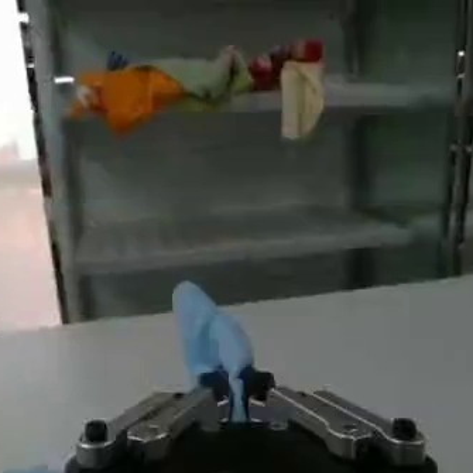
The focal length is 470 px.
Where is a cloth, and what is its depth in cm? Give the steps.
Position in the image: (301, 75)
Edge pixels: (302, 62), (302, 137)
Apparent size = 137 - 62 = 75 px
True size ≈ 17.1 cm
Distance = focal length · true size / apparent size = 470 · 17.1 / 75 = 107.2 cm
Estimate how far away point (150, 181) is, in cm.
145.3
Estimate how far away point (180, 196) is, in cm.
148.2
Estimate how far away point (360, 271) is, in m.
1.600
